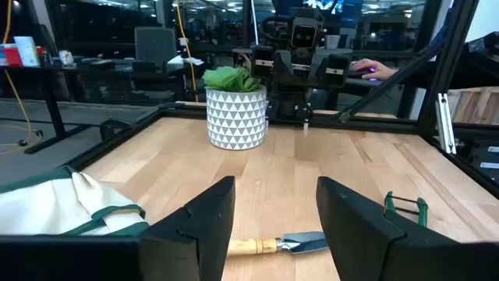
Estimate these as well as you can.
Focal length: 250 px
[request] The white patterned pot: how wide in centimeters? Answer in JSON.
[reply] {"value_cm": 12.5}
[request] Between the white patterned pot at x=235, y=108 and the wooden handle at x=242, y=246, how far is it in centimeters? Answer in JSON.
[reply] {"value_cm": 29.5}
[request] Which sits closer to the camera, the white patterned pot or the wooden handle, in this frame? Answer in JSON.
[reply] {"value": "wooden handle"}
